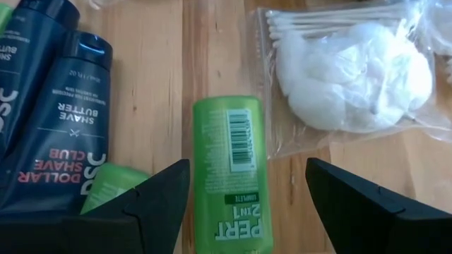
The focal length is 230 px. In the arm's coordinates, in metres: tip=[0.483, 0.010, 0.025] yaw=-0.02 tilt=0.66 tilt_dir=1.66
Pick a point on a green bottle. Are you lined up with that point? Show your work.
Green bottle: at (233, 216)
Spot straight below the gripper: (252, 165)
Offset right in the image ≈ -0.010 m
Offset up in the image ≈ -0.023 m
Image right, in the arm's axes = (cos(yaw), sin(yaw)) = (cos(-0.02), sin(-0.02)) = (1.000, -0.020)
Image up, in the arm's axes = (-sin(yaw), cos(yaw)) = (0.020, 1.000)
Move = offset right * image right + offset up * image up = -0.010 * (1.000, -0.020) + (-0.023) * (0.020, 1.000) = (-0.010, -0.023) m
New position = tip + move = (0.483, 0.010) + (-0.010, -0.023) = (0.473, -0.013) m
Length of the move = sqrt((-0.010)^2 + (-0.023)^2) = 0.025 m
Lined up (within 0.02 m)? 0.025 >= 0.02, so no
